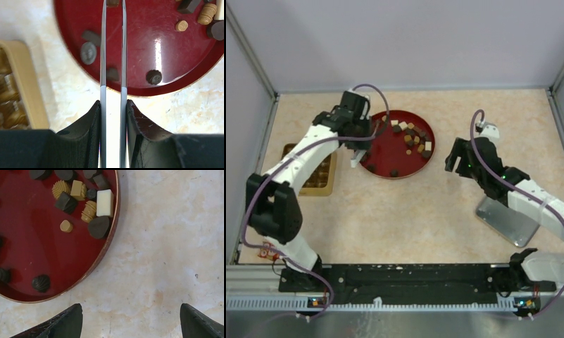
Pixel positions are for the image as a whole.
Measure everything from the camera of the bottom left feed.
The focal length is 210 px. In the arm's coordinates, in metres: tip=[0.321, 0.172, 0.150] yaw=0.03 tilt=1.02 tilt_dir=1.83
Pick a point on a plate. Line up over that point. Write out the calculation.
Plate: at (29, 249)
Spot straight below the gripper: (168, 305)
Error right in the picture ≈ -0.234 m
Error up in the picture ≈ 0.094 m
Picture right, in the arm's axes = (cos(yaw), sin(yaw)) = (cos(0.03), sin(0.03)) = (1.000, 0.030)
Picture up, in the arm's axes = (-sin(yaw), cos(yaw)) = (-0.030, 1.000)
Move = error right × picture right + error up × picture up = -0.234 × (1.000, 0.030) + 0.094 × (-0.030, 1.000) = (-0.237, 0.087) m
Goal = tip + move = (0.321, 0.172) + (-0.237, 0.087) = (0.084, 0.259) m
Length of the move = √((-0.237)² + 0.087²) = 0.252 m
Lined up to begin with (within 0.02 m)? 0.252 ≥ 0.02, so no
